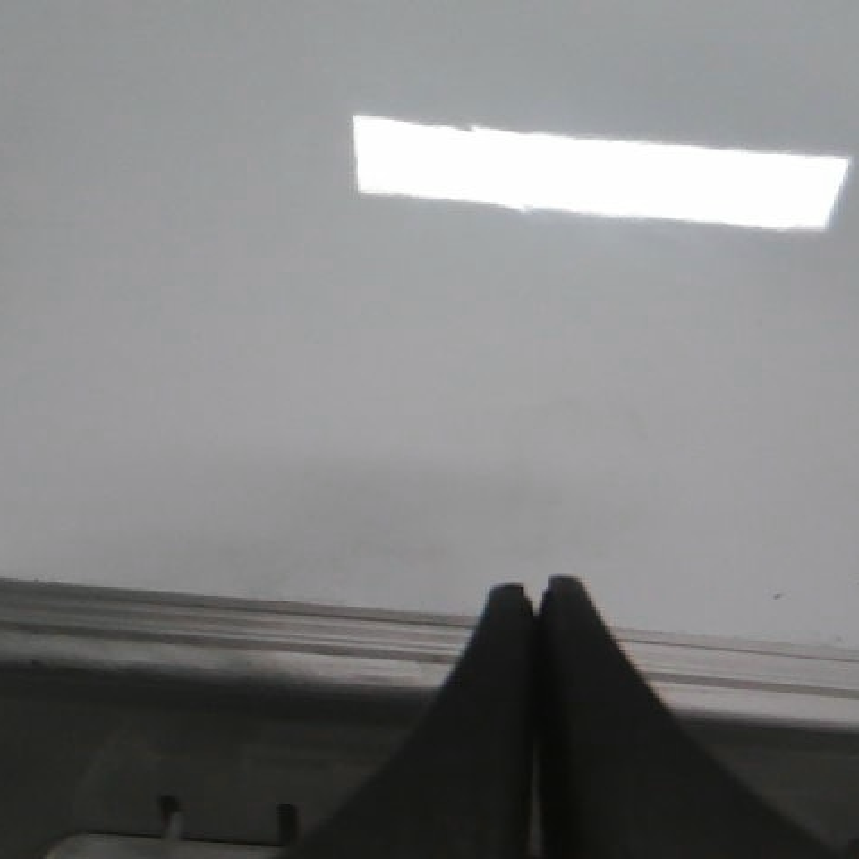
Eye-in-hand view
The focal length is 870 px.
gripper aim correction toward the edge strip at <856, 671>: Right 7.6 cm, down 6.1 cm
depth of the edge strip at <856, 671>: 21.0 cm
